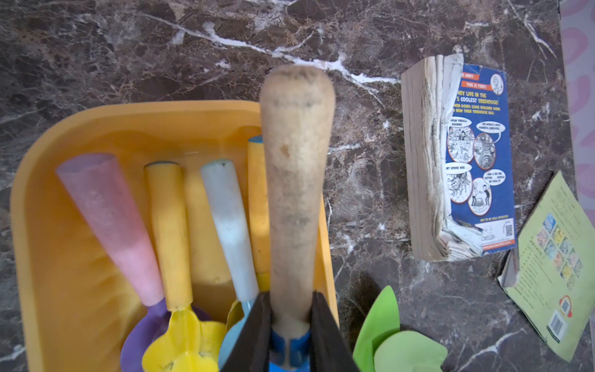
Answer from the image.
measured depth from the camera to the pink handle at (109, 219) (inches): 4.7
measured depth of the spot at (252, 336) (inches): 2.4
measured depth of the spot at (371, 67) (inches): 9.0
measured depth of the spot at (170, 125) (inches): 5.5
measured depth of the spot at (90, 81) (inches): 6.4
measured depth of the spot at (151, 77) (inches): 6.9
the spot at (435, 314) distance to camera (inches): 9.6
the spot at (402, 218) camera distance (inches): 9.2
